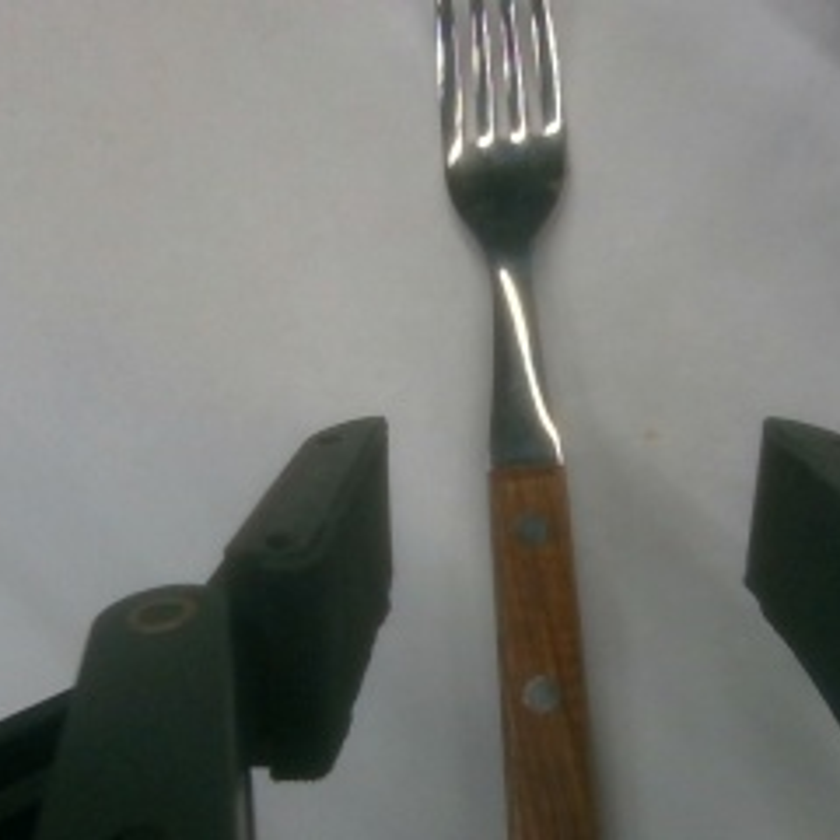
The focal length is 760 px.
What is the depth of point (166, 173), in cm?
15.9
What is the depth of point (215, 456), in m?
0.151
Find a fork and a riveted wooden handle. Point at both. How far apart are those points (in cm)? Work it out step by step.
Fork: pixel (495, 75), depth ≈ 15.4 cm
Riveted wooden handle: pixel (544, 673), depth ≈ 12.8 cm
Gap in the image plane ≈ 11.3 cm
Depth gap = 15.4 - 12.8 = 2.6 cm
Straight-line distance = √(gap in the image plane² + depth gap²) = √(11.3² + 2.6²) = 11.6 cm
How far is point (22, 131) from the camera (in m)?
0.164
